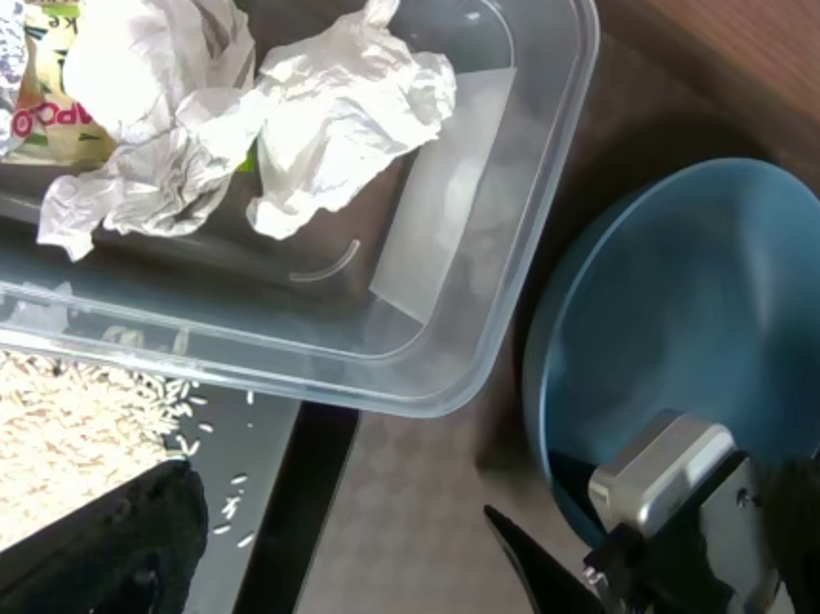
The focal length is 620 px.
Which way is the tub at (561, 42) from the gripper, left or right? right
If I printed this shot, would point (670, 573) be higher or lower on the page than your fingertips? lower
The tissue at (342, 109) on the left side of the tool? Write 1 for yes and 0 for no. 1
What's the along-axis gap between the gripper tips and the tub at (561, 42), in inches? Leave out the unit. 5
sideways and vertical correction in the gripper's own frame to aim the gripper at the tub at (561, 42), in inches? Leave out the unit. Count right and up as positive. [1, 2]
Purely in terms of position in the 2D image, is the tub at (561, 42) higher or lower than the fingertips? higher
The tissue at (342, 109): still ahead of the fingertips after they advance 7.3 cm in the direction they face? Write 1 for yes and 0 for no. 1
